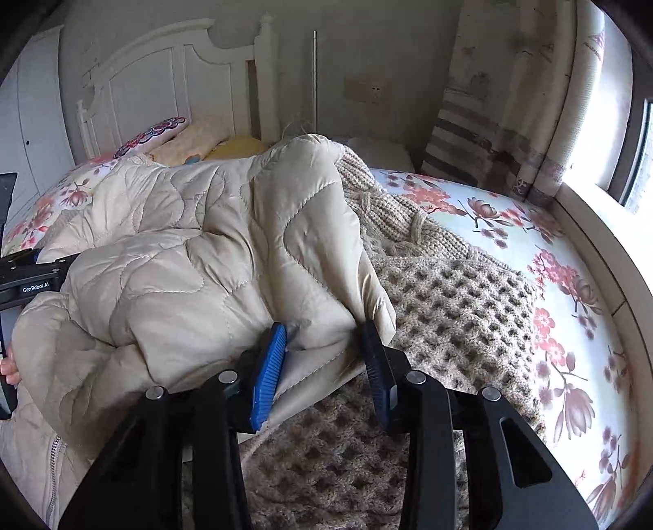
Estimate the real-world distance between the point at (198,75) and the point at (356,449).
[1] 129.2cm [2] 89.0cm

[1]

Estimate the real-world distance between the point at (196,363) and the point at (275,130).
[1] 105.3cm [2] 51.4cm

[1]

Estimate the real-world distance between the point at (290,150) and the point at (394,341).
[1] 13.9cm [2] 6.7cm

[1]

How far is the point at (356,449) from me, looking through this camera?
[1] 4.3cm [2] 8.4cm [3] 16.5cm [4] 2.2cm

[2]

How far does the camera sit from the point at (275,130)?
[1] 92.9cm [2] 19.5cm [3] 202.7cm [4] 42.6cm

[1]

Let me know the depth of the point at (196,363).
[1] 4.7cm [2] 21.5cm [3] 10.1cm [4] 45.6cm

[3]

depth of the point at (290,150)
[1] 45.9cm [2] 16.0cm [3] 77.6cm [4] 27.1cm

[2]

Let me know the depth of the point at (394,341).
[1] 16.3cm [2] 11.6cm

[2]

